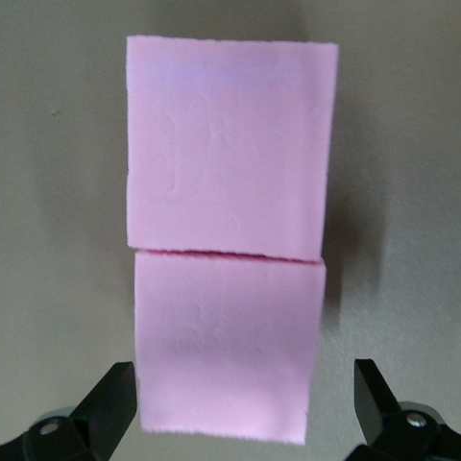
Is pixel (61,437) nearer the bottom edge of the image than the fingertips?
yes
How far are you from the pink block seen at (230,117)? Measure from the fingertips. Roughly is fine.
4 in
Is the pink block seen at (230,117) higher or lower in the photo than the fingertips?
higher
